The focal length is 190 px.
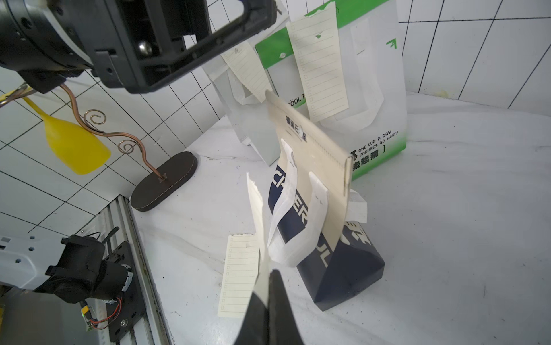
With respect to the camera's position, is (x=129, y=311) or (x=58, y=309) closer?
(x=129, y=311)

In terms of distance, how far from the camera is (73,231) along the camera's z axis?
58.6 cm

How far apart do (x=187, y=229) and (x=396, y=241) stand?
0.42m

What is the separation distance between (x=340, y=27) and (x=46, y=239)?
87.0 cm

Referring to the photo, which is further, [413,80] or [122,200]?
[122,200]

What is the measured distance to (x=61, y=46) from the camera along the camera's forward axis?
13.2cm

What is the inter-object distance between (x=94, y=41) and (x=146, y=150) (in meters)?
0.60

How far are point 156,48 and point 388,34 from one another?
1.039ft

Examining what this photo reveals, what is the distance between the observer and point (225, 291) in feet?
1.14

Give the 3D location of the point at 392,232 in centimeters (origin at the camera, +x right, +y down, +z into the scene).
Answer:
(20.3, 9.1, 31.2)

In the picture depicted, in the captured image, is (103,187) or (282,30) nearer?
(282,30)

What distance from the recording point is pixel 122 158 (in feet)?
1.95

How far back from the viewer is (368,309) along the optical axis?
0.879 ft

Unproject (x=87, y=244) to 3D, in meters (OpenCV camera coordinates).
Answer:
(-0.328, 0.122, 0.350)

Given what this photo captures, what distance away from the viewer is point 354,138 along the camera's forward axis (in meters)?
0.33

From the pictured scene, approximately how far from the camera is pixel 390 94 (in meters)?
0.31

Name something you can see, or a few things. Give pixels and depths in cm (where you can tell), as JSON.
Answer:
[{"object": "green-and-white bag", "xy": [372, 89], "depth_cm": 30.4}, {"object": "white bag", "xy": [253, 132], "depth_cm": 43.9}, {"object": "cream receipt", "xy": [255, 208]}]

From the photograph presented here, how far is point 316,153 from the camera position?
134 mm
